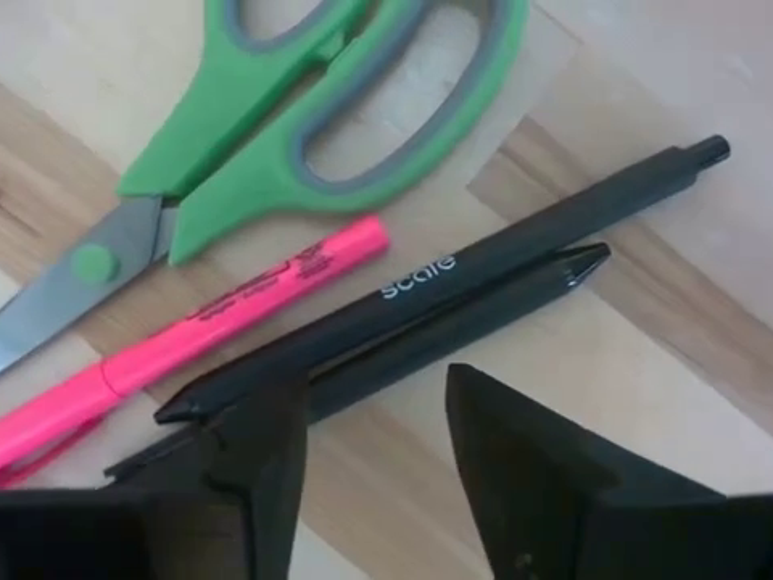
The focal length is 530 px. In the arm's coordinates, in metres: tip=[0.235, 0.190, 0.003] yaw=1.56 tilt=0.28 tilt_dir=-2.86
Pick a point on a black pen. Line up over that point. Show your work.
Black pen: pixel (458, 276)
Where the gripper would land: (378, 368)
Offset right in the image ≈ 0.018 m
Offset up in the image ≈ 0.022 m
Image right, in the arm's axes = (cos(yaw), sin(yaw)) = (cos(1.56), sin(1.56)) = (0.011, 1.000)
Image up, in the arm's axes = (-sin(yaw), cos(yaw)) = (-1.000, 0.011)
Move = offset right × image right + offset up × image up = 0.018 × (0.011, 1.000) + 0.022 × (-1.000, 0.011) = (-0.022, 0.018) m
Goal = tip + move = (0.235, 0.190) + (-0.022, 0.018) = (0.213, 0.208) m
Distance to move = √((-0.022)² + 0.018²) = 0.028 m
Lined up before the move (within 0.02 m)? 0.028 ≥ 0.02, so no
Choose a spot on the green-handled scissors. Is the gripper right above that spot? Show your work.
Green-handled scissors: pixel (293, 111)
Where the gripper would land: (378, 368)
Offset right in the image ≈ -0.020 m
Offset up in the image ≈ 0.058 m
Image right, in the arm's axes = (cos(yaw), sin(yaw)) = (cos(1.56), sin(1.56)) = (0.011, 1.000)
Image up, in the arm's axes = (-sin(yaw), cos(yaw)) = (-1.000, 0.011)
Move = offset right × image right + offset up × image up = -0.020 × (0.011, 1.000) + 0.058 × (-1.000, 0.011) = (-0.058, -0.019) m
Goal = tip + move = (0.235, 0.190) + (-0.058, -0.019) = (0.177, 0.171) m
Distance to move = √((-0.058)² + (-0.019)²) = 0.061 m
Lined up (within 0.02 m)? 0.061 ≥ 0.02, so no
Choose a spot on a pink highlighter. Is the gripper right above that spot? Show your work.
Pink highlighter: pixel (182, 348)
Where the gripper would land: (378, 368)
Offset right in the image ≈ -0.046 m
Offset up in the image ≈ 0.004 m
Image right, in the arm's axes = (cos(yaw), sin(yaw)) = (cos(1.56), sin(1.56)) = (0.011, 1.000)
Image up, in the arm's axes = (-sin(yaw), cos(yaw)) = (-1.000, 0.011)
Move = offset right × image right + offset up × image up = -0.046 × (0.011, 1.000) + 0.004 × (-1.000, 0.011) = (-0.005, -0.046) m
Goal = tip + move = (0.235, 0.190) + (-0.005, -0.046) = (0.230, 0.144) m
Distance to move = √((-0.005)² + (-0.046)²) = 0.046 m
Lined up (within 0.02 m)? 0.046 ≥ 0.02, so no
